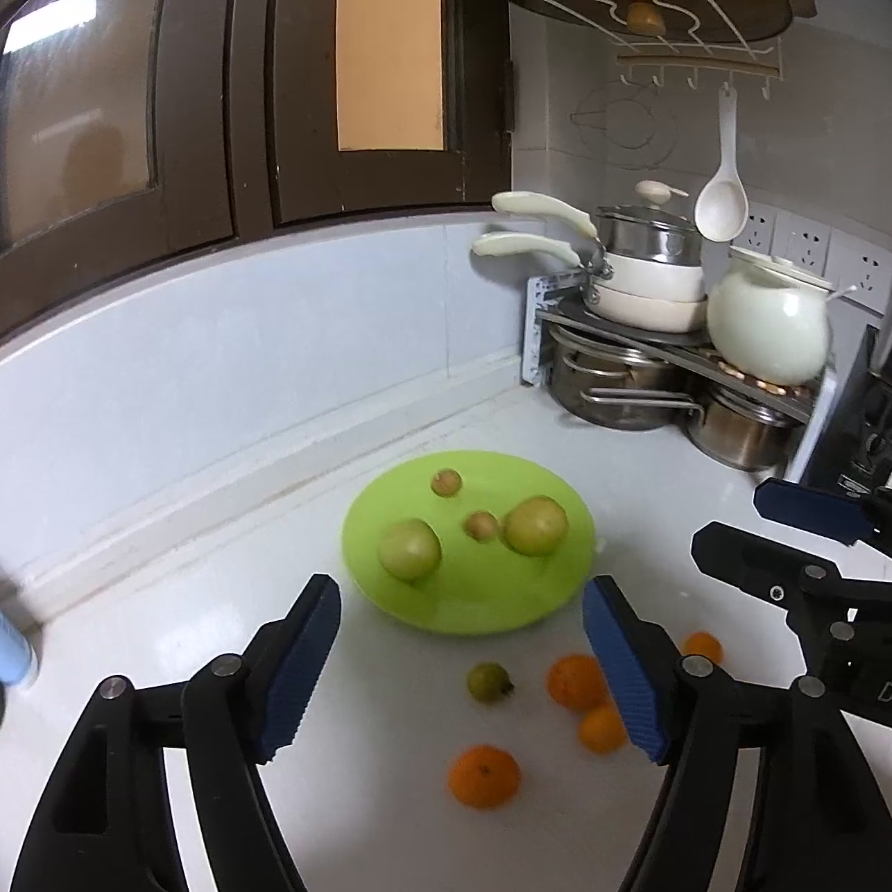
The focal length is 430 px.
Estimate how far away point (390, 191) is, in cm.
43.0
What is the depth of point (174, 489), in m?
0.36
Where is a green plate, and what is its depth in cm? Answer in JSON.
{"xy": [483, 587], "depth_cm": 33.8}
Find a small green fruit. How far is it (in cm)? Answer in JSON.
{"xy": [491, 684], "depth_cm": 25.1}
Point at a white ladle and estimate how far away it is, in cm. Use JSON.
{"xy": [722, 202], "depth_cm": 37.2}
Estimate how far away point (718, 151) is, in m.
0.37
